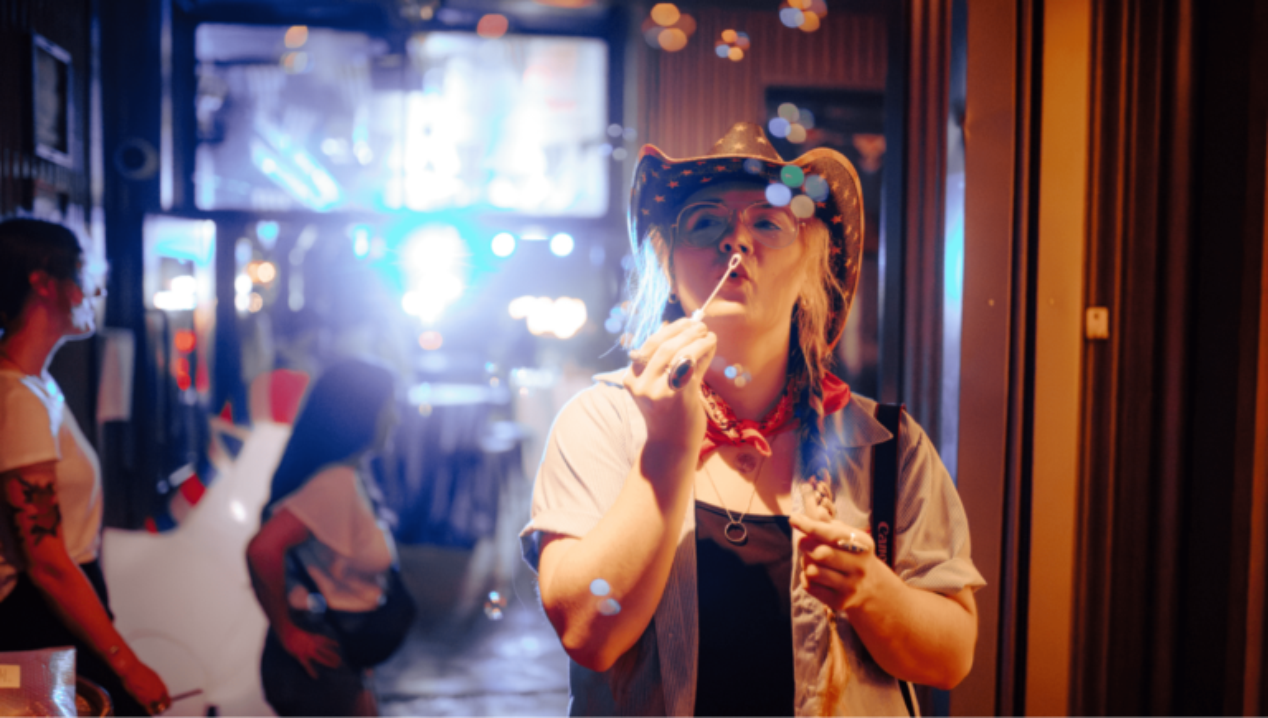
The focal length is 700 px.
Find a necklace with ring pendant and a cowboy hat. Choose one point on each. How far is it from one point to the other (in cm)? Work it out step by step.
Necklace with ring pendant: pixel (732, 522), depth ≈ 81.7 cm
Cowboy hat: pixel (783, 184), depth ≈ 82.6 cm
Difference in the image plane ≈ 40.2 cm
Depth difference = 82.6 − 81.7 = 0.9 cm
Total distance = √(difference in the image plane² + depth difference²) = √(40.2² + 0.9²) = 40.2 cm
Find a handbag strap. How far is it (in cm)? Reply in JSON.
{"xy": [885, 481], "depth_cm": 84.4}
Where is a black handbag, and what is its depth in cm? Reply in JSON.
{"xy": [367, 624], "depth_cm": 142.5}
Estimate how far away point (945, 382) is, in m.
1.145
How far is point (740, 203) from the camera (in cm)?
81.4
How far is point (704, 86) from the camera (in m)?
1.511
